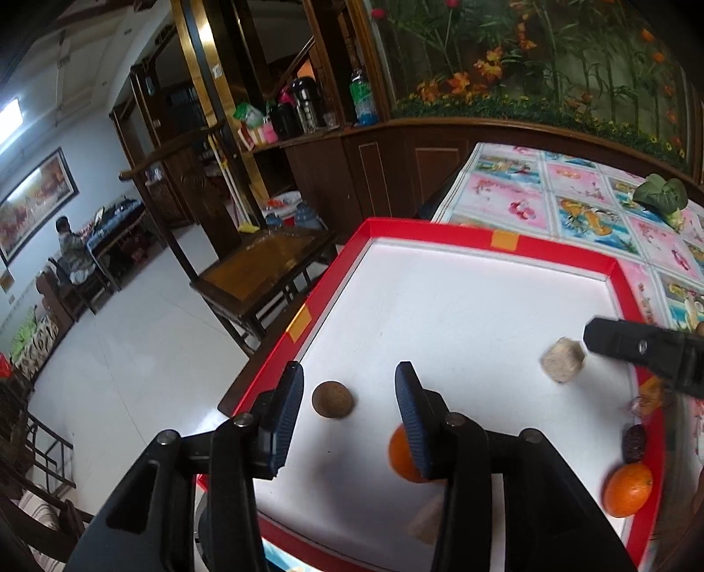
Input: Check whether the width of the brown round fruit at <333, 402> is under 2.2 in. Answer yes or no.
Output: Yes.
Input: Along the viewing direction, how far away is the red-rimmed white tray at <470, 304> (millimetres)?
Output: 191 mm.
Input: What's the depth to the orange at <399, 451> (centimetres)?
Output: 10.6 cm.
